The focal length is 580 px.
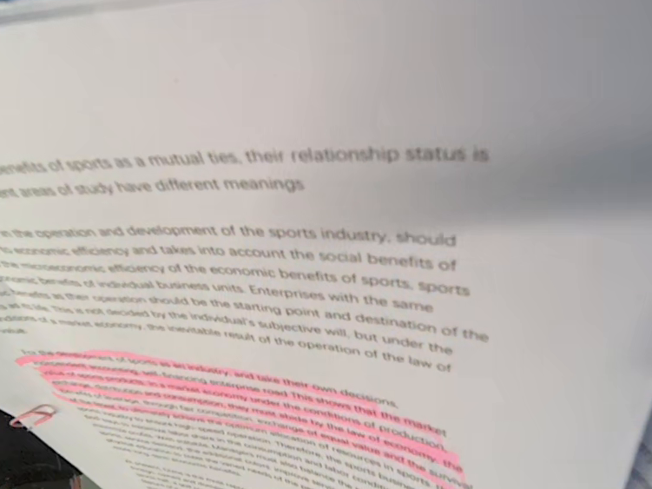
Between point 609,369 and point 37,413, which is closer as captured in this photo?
point 609,369

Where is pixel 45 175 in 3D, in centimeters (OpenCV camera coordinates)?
(-6.6, -1.5, 13.1)

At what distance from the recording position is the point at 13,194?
138 millimetres

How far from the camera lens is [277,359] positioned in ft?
0.564

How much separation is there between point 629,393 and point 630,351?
1.0 centimetres

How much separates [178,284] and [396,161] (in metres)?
0.072

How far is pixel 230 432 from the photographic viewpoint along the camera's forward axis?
8.32 inches

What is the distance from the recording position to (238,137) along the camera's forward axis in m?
0.116

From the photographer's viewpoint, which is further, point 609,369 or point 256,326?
point 256,326

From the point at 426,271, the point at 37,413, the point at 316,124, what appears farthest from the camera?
the point at 37,413

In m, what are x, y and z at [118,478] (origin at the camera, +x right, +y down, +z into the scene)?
(-0.100, 0.104, 0.265)

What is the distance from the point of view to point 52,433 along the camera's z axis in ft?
0.801

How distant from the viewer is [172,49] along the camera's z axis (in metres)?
0.104

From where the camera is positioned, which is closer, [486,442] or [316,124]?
[316,124]

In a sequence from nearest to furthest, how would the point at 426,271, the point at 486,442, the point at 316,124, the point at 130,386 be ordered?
the point at 316,124 < the point at 426,271 < the point at 486,442 < the point at 130,386

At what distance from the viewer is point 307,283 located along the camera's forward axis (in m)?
0.147

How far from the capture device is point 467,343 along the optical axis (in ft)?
0.481

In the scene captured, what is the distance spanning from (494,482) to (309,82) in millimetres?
119

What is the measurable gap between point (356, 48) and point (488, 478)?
4.75 inches

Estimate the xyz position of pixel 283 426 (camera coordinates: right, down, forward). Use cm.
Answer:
(-1.5, 5.8, 19.8)

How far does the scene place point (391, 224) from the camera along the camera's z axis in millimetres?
129

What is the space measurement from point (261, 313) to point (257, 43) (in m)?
0.076

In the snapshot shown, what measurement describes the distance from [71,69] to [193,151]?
0.027 meters
